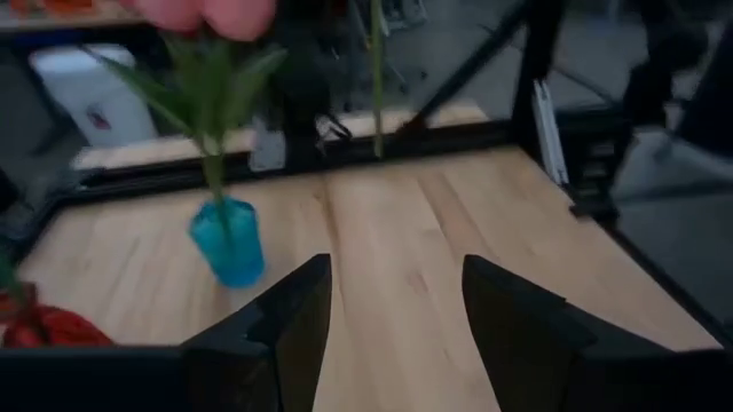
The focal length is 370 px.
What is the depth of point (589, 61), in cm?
303.2
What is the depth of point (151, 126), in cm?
230.0
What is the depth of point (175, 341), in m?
0.36
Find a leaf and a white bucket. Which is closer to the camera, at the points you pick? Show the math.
Leaf: at (253, 74), depth ≈ 26.1 cm
White bucket: at (105, 108), depth ≈ 203.6 cm
Comparison: 26.1 < 203.6
Closer: leaf
